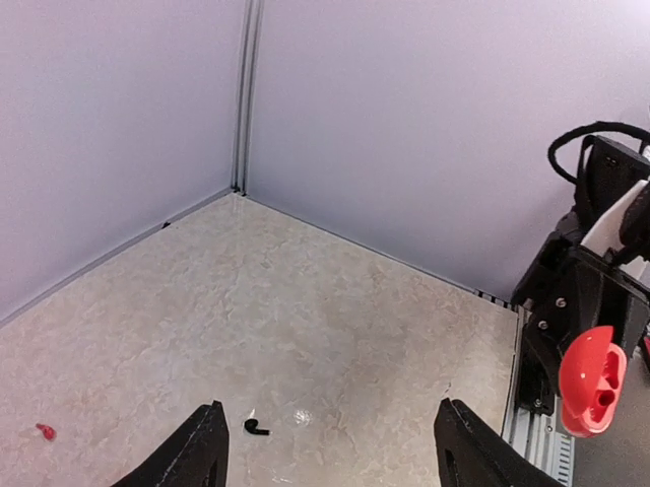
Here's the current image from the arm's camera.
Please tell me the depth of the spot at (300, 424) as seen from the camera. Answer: ~15.6 in
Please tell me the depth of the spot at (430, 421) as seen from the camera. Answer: ~16.6 in
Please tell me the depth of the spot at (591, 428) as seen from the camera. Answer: ~4.5 in
